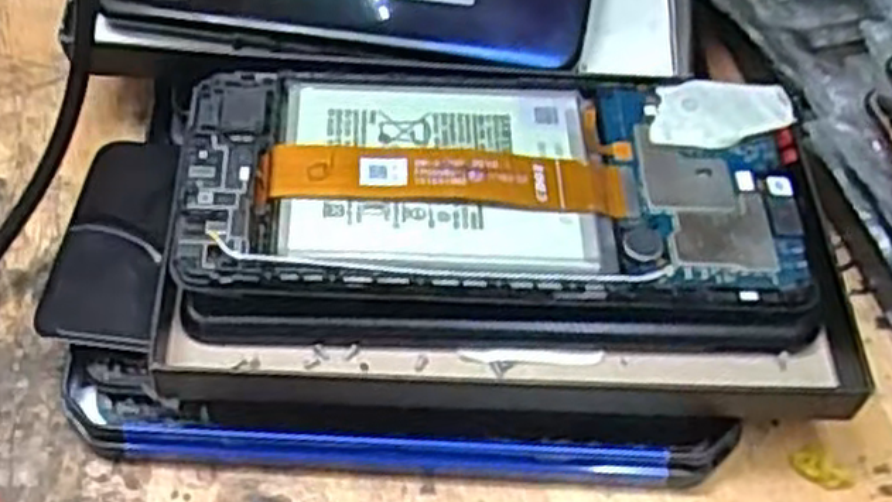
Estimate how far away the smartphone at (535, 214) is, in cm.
27.1
